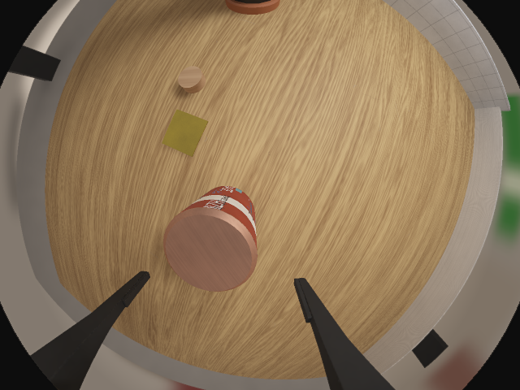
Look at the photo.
In the image from the wrist camera, what shift lines the gripper up on the cylinder @ <192, 80>?
Adjust 2.0 in left and 6.9 in up.
The tile right of the gripper?
nope
Looking at the image, how far left or right of the fingertips is the spot at pixel <108, 177>?
8.3 in left to line up with the spot at pixel <108, 177>.
How far left or right, up or down, and forward or back must the fingertips move to reach the spot at pixel <127, 113>?
Roughly 6.6 in left, 6.1 in up and 5.2 in forward.
fingertips to the spot at pixel <73, 192>, full move in tool frame pls
That's 13.3 in left, 1.4 in up and 5.1 in forward.
